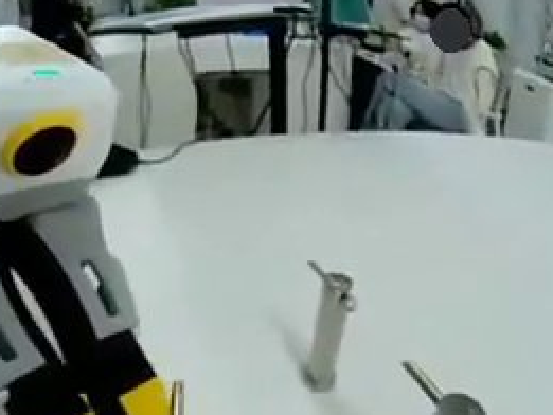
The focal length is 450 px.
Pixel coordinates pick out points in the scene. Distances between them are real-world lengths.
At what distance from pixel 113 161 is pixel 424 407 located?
1.289 ft

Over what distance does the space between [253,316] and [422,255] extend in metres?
0.16

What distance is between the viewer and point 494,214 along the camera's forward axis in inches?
17.87

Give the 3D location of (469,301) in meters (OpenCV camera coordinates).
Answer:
(0.143, 0.058, 0.304)

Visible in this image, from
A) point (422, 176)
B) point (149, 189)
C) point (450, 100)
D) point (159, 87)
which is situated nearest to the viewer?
point (149, 189)

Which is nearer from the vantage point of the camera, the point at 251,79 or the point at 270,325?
the point at 270,325

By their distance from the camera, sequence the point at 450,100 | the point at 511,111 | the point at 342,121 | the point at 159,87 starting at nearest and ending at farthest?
the point at 159,87
the point at 450,100
the point at 342,121
the point at 511,111

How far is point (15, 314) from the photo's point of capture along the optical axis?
0.14 metres

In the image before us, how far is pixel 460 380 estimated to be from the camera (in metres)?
0.23

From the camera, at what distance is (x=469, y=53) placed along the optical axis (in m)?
2.08

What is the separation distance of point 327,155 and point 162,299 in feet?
1.09

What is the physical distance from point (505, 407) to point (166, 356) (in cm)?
19.8

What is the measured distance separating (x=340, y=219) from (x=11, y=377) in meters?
0.32

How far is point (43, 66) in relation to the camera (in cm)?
12.0

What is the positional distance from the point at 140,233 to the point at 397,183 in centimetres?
28.4

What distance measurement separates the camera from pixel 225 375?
0.728 ft

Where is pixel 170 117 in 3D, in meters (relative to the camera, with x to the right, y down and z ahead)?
(-0.250, -0.231, 1.094)

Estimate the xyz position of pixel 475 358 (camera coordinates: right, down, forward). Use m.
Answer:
(0.128, 0.082, 0.250)

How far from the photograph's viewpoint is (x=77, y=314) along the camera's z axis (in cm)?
15.7

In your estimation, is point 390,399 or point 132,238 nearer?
point 390,399

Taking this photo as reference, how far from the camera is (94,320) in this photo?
155 millimetres

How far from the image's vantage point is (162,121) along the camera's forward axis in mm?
1088

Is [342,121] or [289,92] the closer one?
[289,92]
